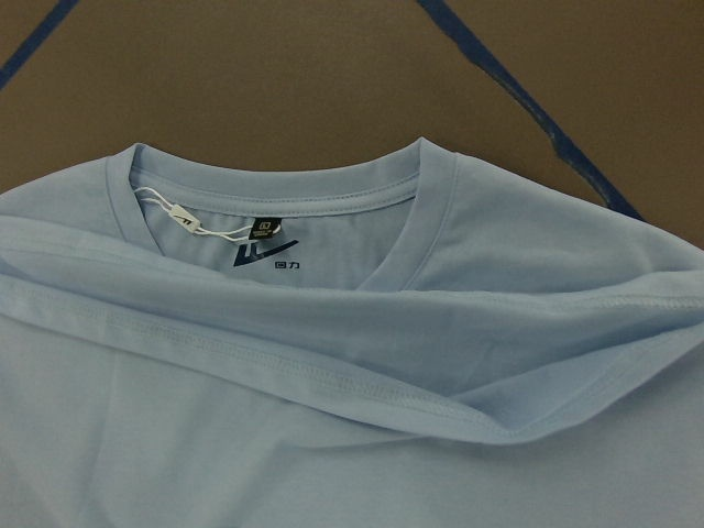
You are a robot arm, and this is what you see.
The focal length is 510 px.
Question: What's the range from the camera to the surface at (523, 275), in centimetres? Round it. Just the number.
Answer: 25

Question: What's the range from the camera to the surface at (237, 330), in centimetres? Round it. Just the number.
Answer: 28

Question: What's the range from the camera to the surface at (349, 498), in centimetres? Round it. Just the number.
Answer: 27

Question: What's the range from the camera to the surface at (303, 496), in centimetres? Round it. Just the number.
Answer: 27

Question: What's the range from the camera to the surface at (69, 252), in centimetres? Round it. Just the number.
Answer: 30

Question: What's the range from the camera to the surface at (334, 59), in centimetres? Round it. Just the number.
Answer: 27

